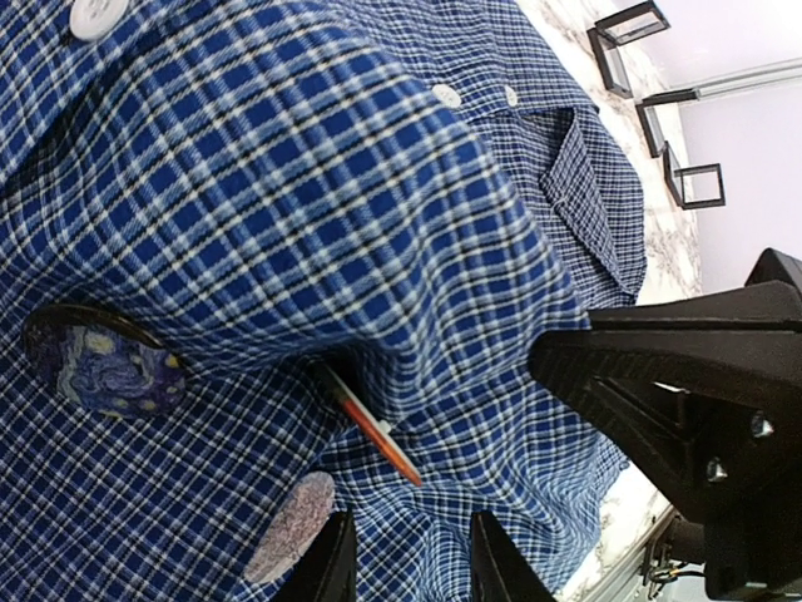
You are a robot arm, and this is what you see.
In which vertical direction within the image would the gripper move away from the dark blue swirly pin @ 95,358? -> down
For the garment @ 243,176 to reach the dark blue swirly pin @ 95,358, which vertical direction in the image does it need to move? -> down
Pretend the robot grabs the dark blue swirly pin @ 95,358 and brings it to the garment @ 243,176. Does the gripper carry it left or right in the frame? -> right
